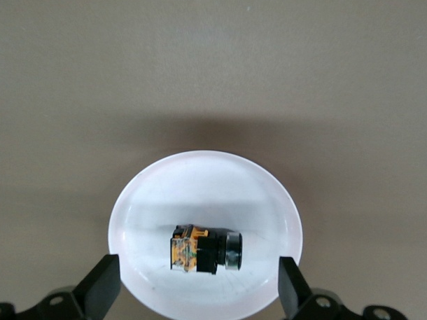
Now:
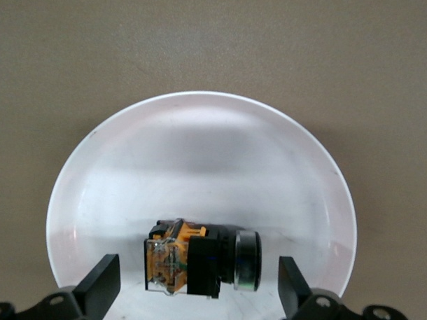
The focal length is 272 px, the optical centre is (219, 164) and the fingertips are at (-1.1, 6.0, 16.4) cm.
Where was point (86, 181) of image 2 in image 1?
[131, 201]
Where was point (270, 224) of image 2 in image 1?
[249, 228]
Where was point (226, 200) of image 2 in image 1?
[220, 212]
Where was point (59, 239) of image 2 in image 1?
[114, 237]
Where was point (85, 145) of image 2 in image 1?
[133, 182]
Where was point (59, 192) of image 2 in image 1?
[116, 209]
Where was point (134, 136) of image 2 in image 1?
[162, 174]
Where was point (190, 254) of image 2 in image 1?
[198, 247]
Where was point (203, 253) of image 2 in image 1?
[207, 247]
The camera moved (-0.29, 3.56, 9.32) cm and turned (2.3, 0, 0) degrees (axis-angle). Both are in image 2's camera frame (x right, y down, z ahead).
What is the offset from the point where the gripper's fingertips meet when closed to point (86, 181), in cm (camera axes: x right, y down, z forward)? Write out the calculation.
Match in image 1: (131, 201)
Lens distortion: small
Without the rotation = (131, 201) rotated by (-2.3, 0, 0) degrees = (130, 212)
Disparity in x = 130 − 86 = 44 px
Pixels from centre = 130 − 219 = -89 px
Depth = (focal length × move right − pixels from centre × move ahead) / disparity = (272 × (-0.29) − (-89) × 9.32) / 44 = (-78.88 − (-829.48)) / 44 = 750.6 / 44 = 17.1 cm
Right of the camera = (x − centre x) × depth / focal length = (86 − 219) × 17.1 / 272 = -8.4 cm
Down from the camera = (y − centre y) × depth / focal length = (181 − 164) × 17.1 / 272 = 1.1 cm
Offset = (right, down, depth) − fingertips = (-8.4, 1.1, 17.1) − (-1.1, 6.0, 16.4) = (-7.3, -4.9, 0.7) cm
If I closed now, would that point be between the fingertips? no
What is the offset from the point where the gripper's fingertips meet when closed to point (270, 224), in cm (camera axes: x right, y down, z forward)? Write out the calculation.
Match in image 1: (249, 228)
Lens distortion: small
Without the rotation = (249, 228) rotated by (-2.3, 0, 0) degrees = (249, 240)
Disparity in x = 249 − 270 = -21 px
Pixels from centre = 249 − 219 = 30 px
Depth = (focal length × move right − pixels from centre × move ahead) / disparity = (272 × (-0.29) − 30 × 9.32) / (-21) = (-78.88 − 279.6) / (-21) = -358.48 / (-21) = 17.1 cm
Right of the camera = (x − centre x) × depth / focal length = (270 − 219) × 17.1 / 272 = 3.2 cm
Down from the camera = (y − centre y) × depth / focal length = (224 − 164) × 17.1 / 272 = 3.8 cm
Offset = (right, down, depth) − fingertips = (3.2, 3.8, 17.1) − (-1.1, 6.0, 16.4) = (4.3, -2.2, 0.7) cm
If I closed now, would that point be between the fingertips? no
